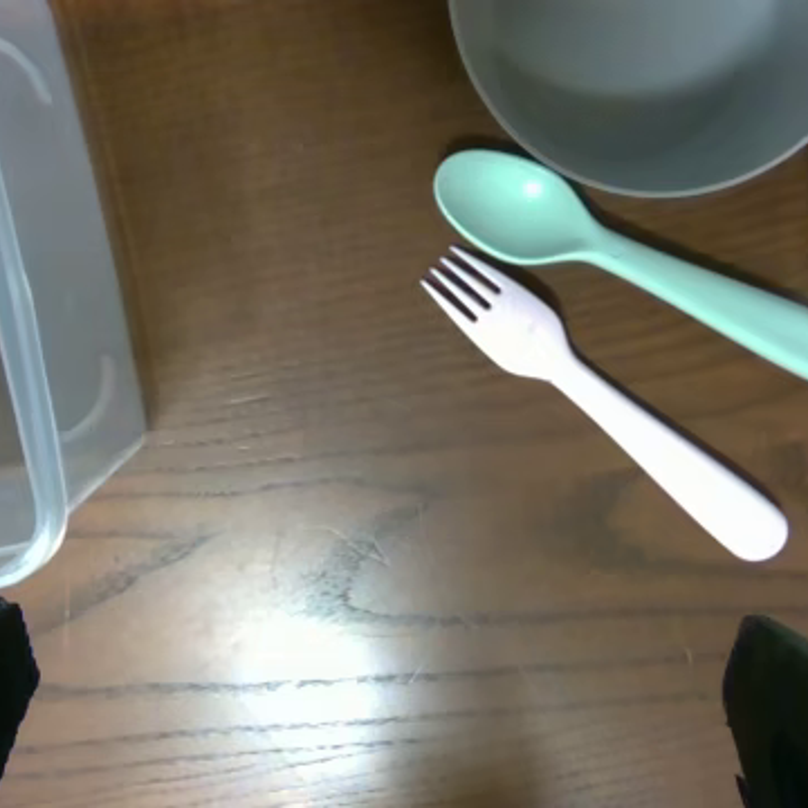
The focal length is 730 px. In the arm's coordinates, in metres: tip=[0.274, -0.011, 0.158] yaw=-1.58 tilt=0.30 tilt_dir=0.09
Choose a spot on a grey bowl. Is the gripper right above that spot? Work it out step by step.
Grey bowl: at (660, 93)
Going straight down, the gripper lands at: (384, 438)
Offset right in the image ≈ 0.091 m
Offset up in the image ≈ 0.119 m
Image right, in the arm's axes = (cos(yaw), sin(yaw)) = (cos(-1.58), sin(-1.58)) = (-0.009, -1.000)
Image up, in the arm's axes = (-sin(yaw), cos(yaw)) = (1.000, -0.009)
Move = offset right × image right + offset up × image up = 0.091 × (-0.009, -1.000) + 0.119 × (1.000, -0.009) = (0.118, -0.092) m
Target = tip + move = (0.274, -0.011) + (0.118, -0.092) = (0.392, -0.103) m
Distance to move = √(0.118² + (-0.092)²) = 0.150 m
Lined up (within 0.02 m)? 0.150 ≥ 0.02, so no
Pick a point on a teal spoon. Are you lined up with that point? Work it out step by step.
Teal spoon: at (512, 205)
Going straight down, the gripper lands at: (384, 438)
Offset right in the image ≈ 0.042 m
Offset up in the image ≈ 0.080 m
Image right, in the arm's axes = (cos(yaw), sin(yaw)) = (cos(-1.58), sin(-1.58)) = (-0.009, -1.000)
Image up, in the arm's axes = (-sin(yaw), cos(yaw)) = (1.000, -0.009)
Move = offset right × image right + offset up × image up = 0.042 × (-0.009, -1.000) + 0.080 × (1.000, -0.009) = (0.080, -0.043) m
Target = tip + move = (0.274, -0.011) + (0.080, -0.043) = (0.354, -0.054) m
Distance to move = √(0.080² + (-0.043)²) = 0.091 m
Lined up (within 0.02 m)? 0.091 ≥ 0.02, so no
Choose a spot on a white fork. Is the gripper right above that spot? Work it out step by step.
White fork: at (506, 322)
Going straight down, the gripper lands at: (384, 438)
Offset right in the image ≈ 0.042 m
Offset up in the image ≈ 0.042 m
Image right, in the arm's axes = (cos(yaw), sin(yaw)) = (cos(-1.58), sin(-1.58)) = (-0.009, -1.000)
Image up, in the arm's axes = (-sin(yaw), cos(yaw)) = (1.000, -0.009)
Move = offset right × image right + offset up × image up = 0.042 × (-0.009, -1.000) + 0.042 × (1.000, -0.009) = (0.042, -0.042) m
Target = tip + move = (0.274, -0.011) + (0.042, -0.042) = (0.316, -0.053) m
Distance to move = √(0.042² + (-0.042)²) = 0.059 m
Lined up (within 0.02 m)? 0.059 ≥ 0.02, so no
